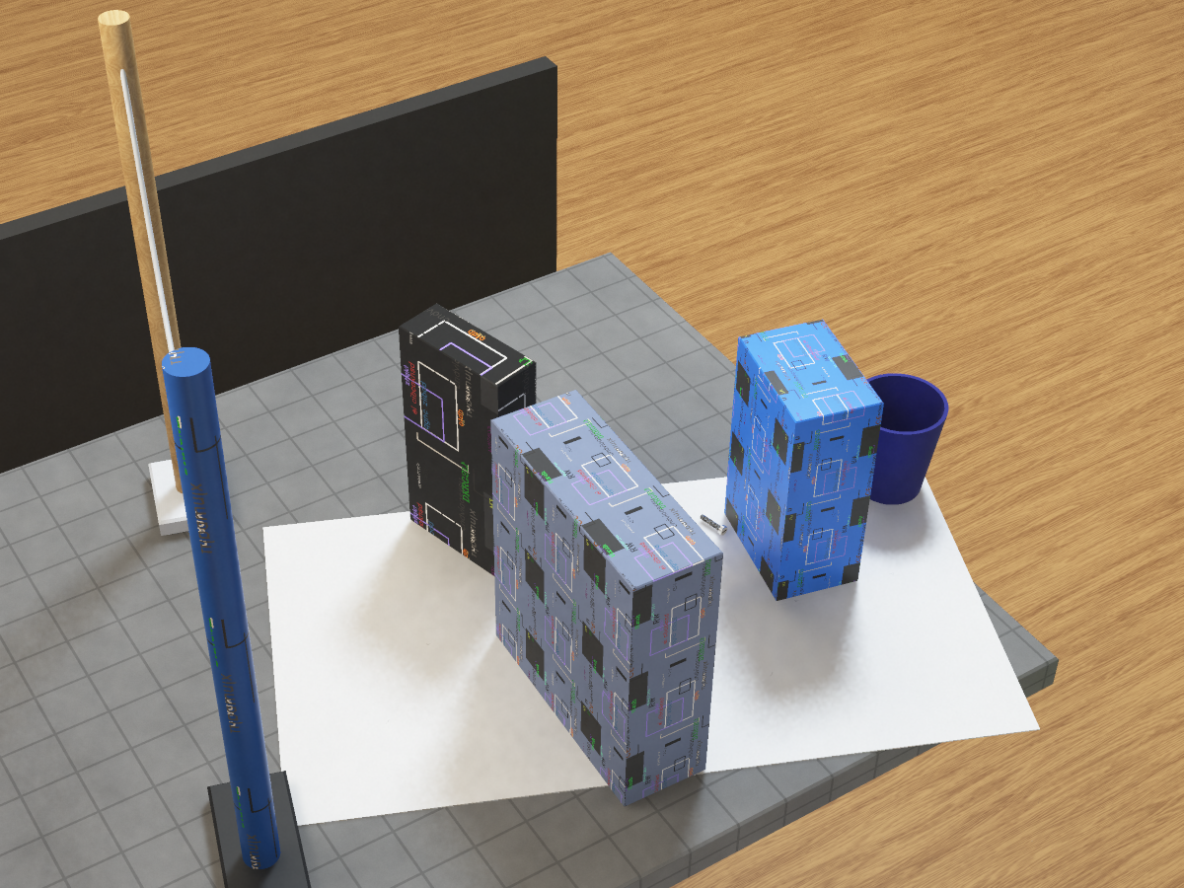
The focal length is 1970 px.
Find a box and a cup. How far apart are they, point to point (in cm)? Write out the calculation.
Box: pixel (801, 458), depth ≈ 131.2 cm
Cup: pixel (906, 450), depth ≈ 143.0 cm
Gap across the image ≈ 8.9 cm
Depth gap = 143.0 - 131.2 = 11.8 cm
Distance = √(gap across the image² + depth gap²) = √(8.9² + 11.8²) = 14.8 cm
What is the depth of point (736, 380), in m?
1.379
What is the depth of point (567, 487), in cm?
119.2
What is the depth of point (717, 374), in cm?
159.3
